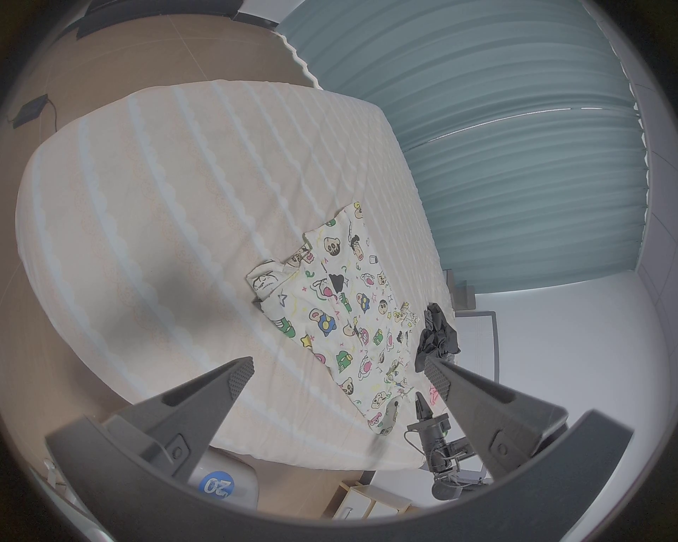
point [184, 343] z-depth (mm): 156
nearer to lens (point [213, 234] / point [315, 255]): point [213, 234]
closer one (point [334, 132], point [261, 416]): point [261, 416]
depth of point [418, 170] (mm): 1299
